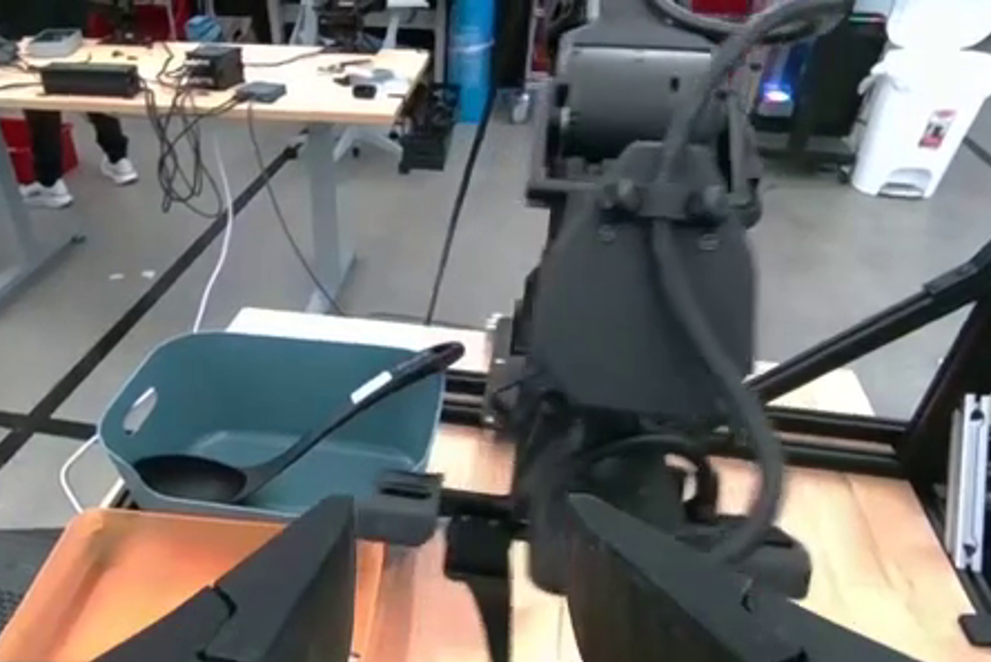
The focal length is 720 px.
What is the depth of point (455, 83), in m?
4.166
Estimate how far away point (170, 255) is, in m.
3.026
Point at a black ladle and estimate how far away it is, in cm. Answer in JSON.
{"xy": [179, 475], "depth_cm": 65.2}
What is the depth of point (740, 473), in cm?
70.9
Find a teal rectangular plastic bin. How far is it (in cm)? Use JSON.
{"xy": [228, 391], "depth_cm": 72.6}
